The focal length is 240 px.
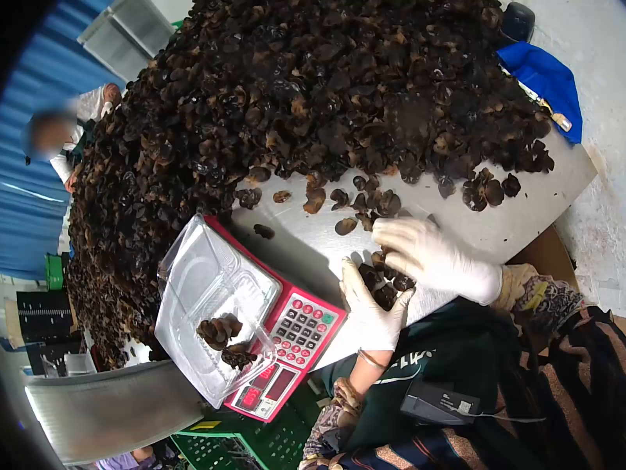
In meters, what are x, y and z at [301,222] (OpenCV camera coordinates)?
(-0.022, -0.022, 0.435)

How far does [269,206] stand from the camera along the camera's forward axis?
0.46 metres

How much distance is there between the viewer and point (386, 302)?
34.2 cm

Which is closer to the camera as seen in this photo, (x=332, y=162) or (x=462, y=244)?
(x=462, y=244)

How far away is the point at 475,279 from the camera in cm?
25.6

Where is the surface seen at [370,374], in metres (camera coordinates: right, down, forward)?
(0.080, 0.206, 0.305)

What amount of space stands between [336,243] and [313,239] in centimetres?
4.5

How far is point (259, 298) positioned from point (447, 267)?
0.840 ft

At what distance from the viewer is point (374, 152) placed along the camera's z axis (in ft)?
1.21

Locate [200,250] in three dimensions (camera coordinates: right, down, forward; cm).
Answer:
(-19.4, 2.6, 37.9)

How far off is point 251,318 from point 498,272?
349mm

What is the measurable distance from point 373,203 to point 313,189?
11.0cm

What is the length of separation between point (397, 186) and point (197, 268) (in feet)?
1.20

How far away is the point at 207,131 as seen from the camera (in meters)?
0.41

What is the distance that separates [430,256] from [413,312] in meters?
0.12

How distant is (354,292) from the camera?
0.34m

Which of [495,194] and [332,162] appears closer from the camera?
[495,194]

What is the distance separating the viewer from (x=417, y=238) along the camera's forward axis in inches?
11.22

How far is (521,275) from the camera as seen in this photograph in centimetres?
22.3

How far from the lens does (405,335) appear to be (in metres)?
0.38
